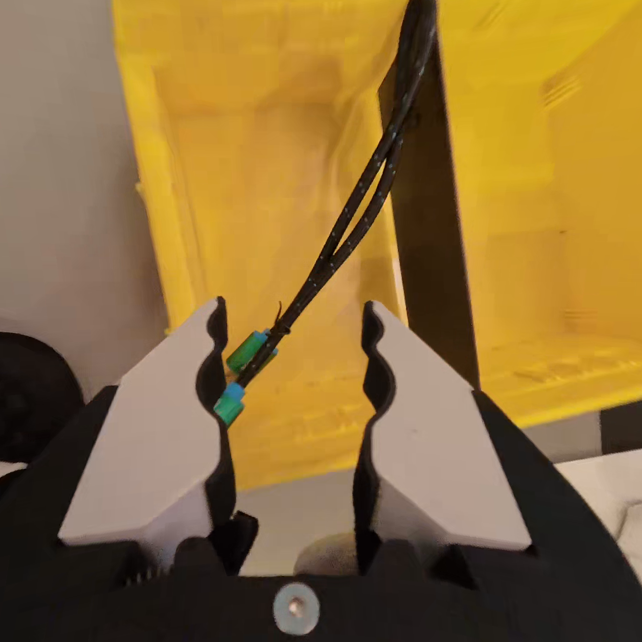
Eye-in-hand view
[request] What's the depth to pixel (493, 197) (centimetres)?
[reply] 29.2
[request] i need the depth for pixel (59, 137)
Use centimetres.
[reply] 23.0
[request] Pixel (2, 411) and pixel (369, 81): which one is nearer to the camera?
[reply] pixel (2, 411)
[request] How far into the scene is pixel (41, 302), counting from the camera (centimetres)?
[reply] 22.7
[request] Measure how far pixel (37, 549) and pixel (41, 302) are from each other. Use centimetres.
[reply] 22.1
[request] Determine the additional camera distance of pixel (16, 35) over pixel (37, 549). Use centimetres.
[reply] 17.0
